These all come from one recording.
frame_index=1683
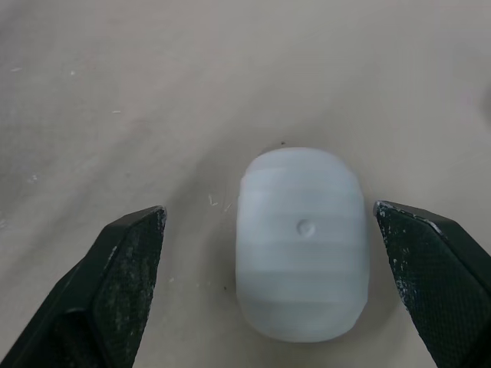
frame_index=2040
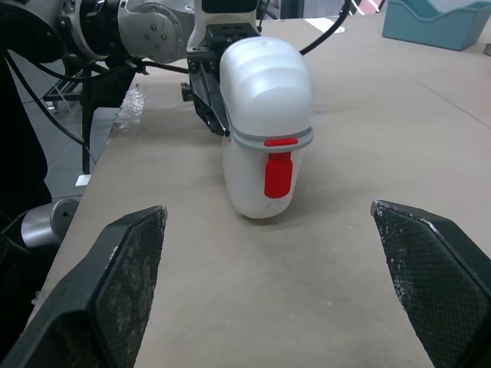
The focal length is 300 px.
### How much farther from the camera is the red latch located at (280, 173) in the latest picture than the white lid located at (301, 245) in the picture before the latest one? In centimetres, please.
7.5

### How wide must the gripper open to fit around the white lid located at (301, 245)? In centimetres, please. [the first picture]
4.0

